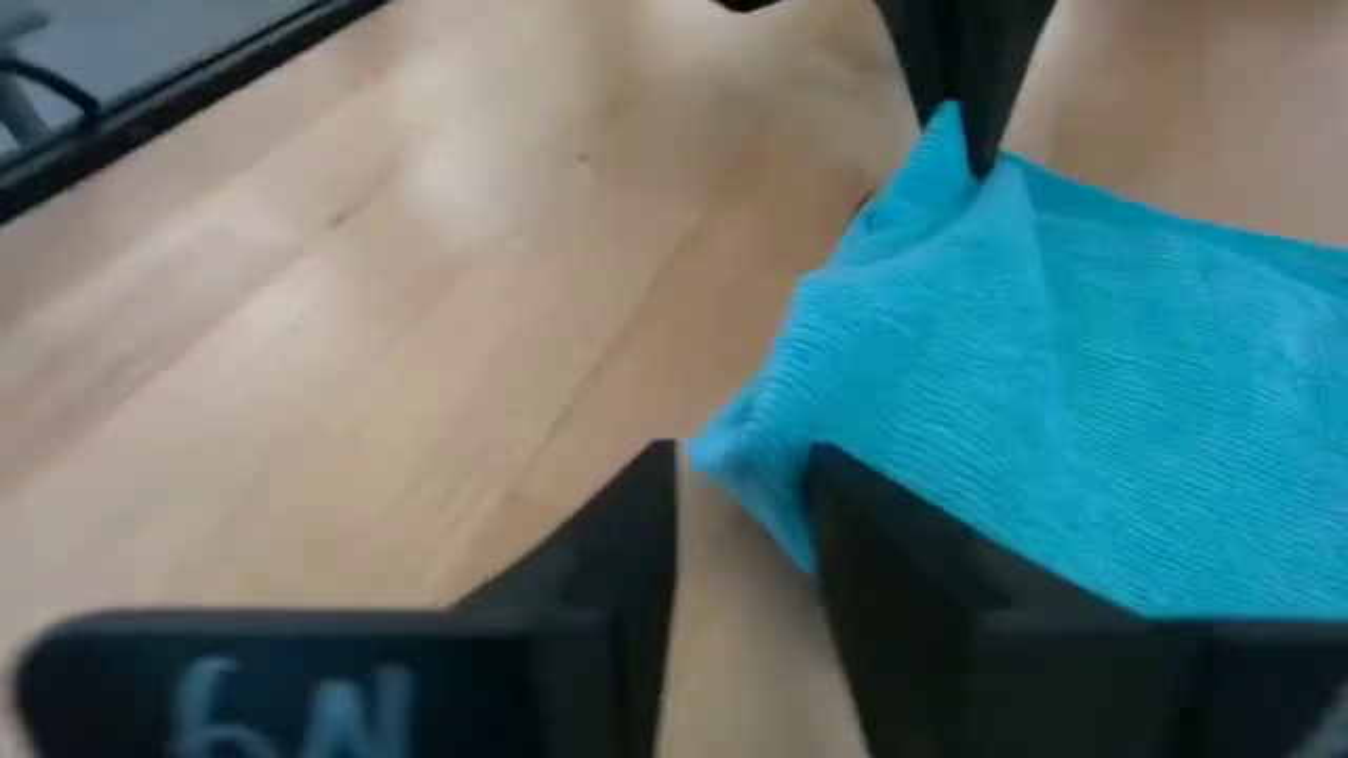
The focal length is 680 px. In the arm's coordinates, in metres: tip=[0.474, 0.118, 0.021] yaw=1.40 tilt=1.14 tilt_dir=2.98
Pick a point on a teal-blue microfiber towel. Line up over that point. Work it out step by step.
Teal-blue microfiber towel: pixel (1064, 350)
Spot straight below the gripper: (741, 494)
Gap right in the image ≈ 0.075 m
Gap up in the image ≈ 0.046 m
Image right, in the arm's axes = (cos(yaw), sin(yaw)) = (cos(1.40), sin(1.40)) = (0.170, 0.985)
Image up, in the arm's axes = (-sin(yaw), cos(yaw)) = (-0.985, 0.170)
Move = gap right · image right + gap up · image up = 0.075 · (0.170, 0.985) + 0.046 · (-0.985, 0.170) = (-0.033, 0.082) m
New position = tip + move = (0.474, 0.118) + (-0.033, 0.082) = (0.441, 0.200) m
Distance to move = √((-0.033)² + 0.082²) = 0.088 m
Lined up to begin with (within 0.02 m)? 0.088 ≥ 0.02, so no
